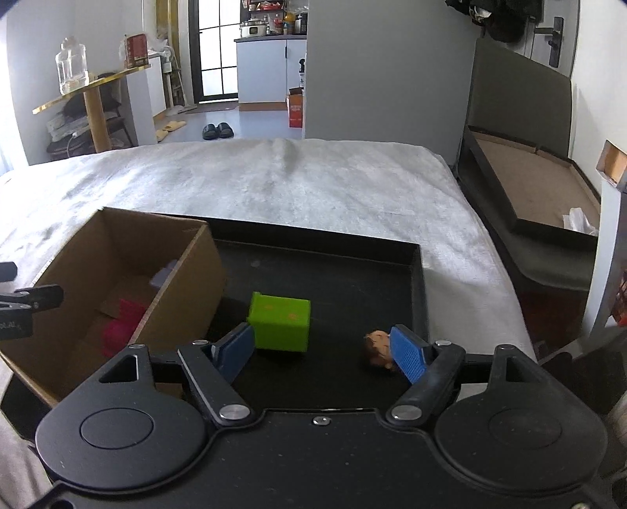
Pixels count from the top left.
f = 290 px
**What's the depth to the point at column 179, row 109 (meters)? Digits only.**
2.460

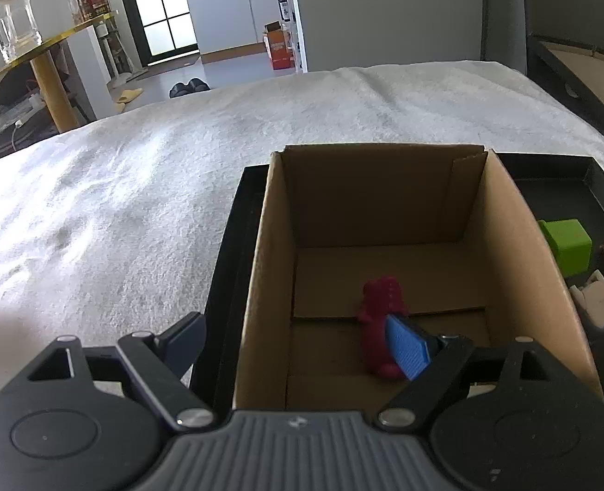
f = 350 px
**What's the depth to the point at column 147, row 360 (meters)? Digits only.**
0.078

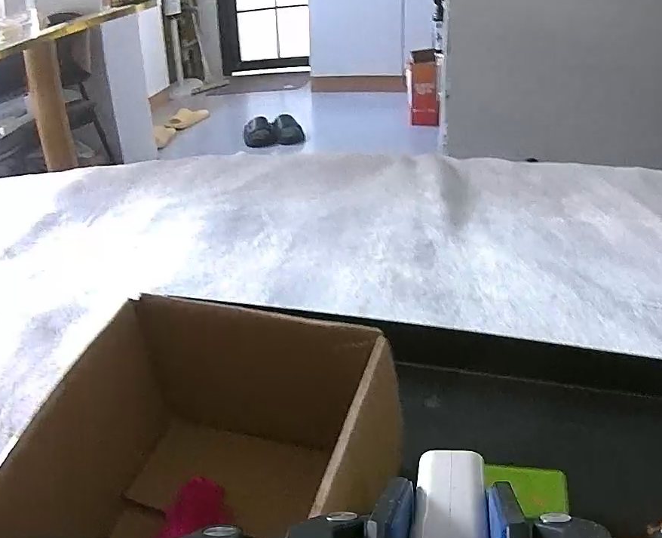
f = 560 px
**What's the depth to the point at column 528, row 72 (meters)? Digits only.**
1.333

